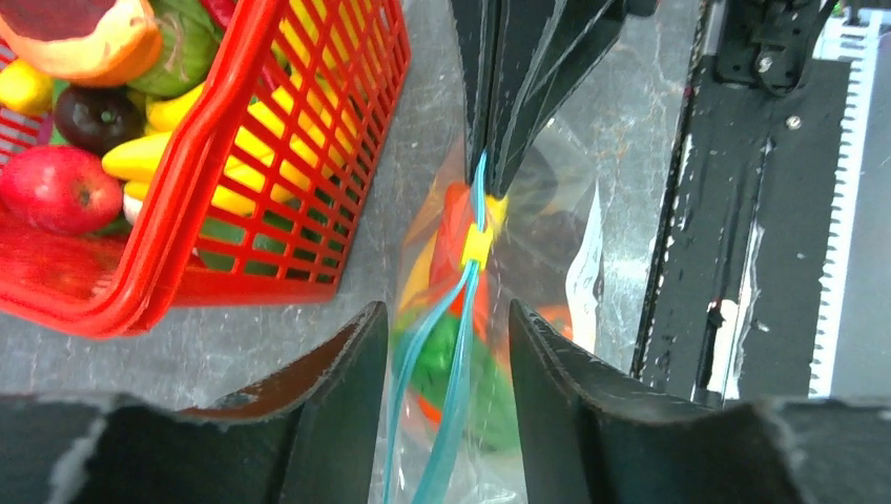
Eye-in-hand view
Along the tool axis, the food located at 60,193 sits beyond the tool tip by 190 millimeters.
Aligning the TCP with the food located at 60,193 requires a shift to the left.
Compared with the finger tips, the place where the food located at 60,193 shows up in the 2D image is higher.
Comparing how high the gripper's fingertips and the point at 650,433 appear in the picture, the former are higher.
